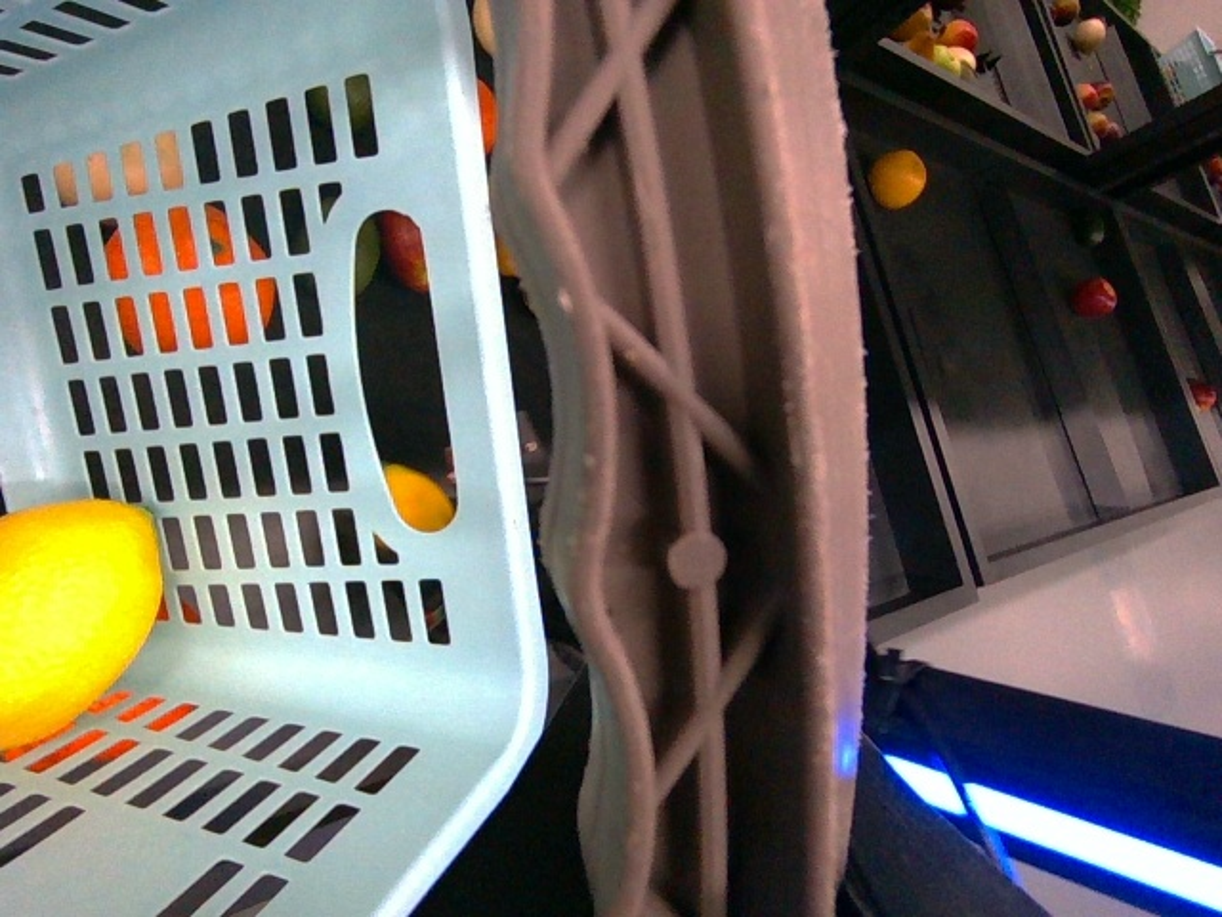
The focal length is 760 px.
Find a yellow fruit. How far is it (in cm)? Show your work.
Pixel: (67, 612)
Endpoints: (82, 501), (82, 713)
Span in the image = 713 - 501 = 212 px
Physical span: about 7.4 cm
Distance from the camera = focal length * physical span / span in the image = 760 * 7.4 / 212 = 26.5 cm
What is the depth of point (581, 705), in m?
0.083
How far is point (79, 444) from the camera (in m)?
0.286
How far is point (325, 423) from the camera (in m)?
0.262
